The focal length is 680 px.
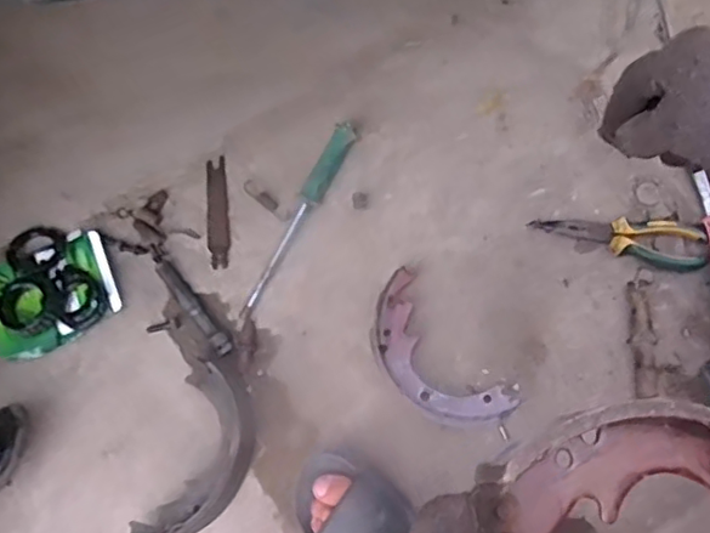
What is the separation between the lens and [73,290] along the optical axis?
850 millimetres

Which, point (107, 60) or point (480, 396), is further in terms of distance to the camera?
point (107, 60)

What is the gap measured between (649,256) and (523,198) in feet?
0.52

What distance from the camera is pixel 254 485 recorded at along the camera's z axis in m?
0.77

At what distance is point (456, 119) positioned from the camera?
82.5 cm

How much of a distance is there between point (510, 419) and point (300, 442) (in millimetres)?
235

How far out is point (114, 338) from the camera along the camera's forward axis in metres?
0.84

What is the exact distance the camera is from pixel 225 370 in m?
0.80

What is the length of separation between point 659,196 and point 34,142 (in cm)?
75.1

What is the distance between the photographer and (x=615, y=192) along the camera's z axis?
762mm

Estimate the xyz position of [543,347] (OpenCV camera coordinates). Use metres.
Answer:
(0.211, 0.091, 0.739)

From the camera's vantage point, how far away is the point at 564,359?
28.73 inches

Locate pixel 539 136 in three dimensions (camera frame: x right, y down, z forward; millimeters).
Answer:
(220, -155, 795)

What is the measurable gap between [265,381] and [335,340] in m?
0.09

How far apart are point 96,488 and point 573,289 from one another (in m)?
0.58

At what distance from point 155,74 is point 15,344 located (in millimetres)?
348

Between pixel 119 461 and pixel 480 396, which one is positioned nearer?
pixel 480 396

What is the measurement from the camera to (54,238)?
2.878ft

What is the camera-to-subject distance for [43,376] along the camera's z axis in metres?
0.85

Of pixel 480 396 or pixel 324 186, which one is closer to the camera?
pixel 480 396

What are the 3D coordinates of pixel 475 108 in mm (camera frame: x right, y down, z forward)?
(147, -191, 822)
